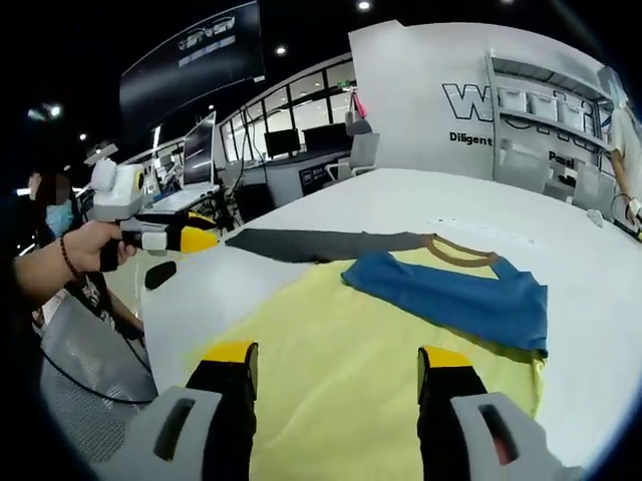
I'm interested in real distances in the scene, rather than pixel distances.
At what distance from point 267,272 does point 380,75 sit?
2809mm

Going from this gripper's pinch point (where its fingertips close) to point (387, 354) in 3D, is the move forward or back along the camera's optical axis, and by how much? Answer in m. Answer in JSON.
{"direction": "forward", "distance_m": 0.063}

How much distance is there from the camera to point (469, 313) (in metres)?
0.203

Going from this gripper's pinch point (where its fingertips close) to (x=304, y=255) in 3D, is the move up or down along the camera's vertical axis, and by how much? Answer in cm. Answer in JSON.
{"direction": "up", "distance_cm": 4.8}

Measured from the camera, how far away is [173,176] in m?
3.053

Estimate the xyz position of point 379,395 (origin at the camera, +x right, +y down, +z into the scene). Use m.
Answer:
(0.041, 0.128, 0.154)

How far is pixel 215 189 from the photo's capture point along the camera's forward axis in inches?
21.07

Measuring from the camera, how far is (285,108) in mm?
3754

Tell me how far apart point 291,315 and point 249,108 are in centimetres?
592.0

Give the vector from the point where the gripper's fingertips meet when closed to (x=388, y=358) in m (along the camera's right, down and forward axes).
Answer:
(0.044, 0.051, 0.059)

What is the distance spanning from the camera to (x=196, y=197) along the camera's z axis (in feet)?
1.640

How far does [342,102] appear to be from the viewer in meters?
3.015

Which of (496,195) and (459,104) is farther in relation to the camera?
(459,104)

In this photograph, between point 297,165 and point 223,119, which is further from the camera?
point 223,119

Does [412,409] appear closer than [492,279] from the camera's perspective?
Yes

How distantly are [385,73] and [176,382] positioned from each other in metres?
3.034

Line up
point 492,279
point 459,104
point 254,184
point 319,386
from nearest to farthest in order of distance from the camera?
point 319,386
point 492,279
point 459,104
point 254,184

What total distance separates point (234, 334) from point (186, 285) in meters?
0.210

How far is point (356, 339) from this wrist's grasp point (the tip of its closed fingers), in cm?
9.5

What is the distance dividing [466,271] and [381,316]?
0.155m

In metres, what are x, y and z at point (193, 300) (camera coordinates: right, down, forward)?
(-0.246, 0.086, 0.306)

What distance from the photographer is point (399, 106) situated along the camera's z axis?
2.061 meters

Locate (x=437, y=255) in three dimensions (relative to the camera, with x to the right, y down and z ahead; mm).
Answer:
(171, 6, 319)

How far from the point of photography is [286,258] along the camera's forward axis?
1.252 feet

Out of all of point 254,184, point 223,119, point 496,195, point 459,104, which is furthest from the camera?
point 223,119

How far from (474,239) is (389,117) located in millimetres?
2515

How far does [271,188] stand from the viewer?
2415 millimetres
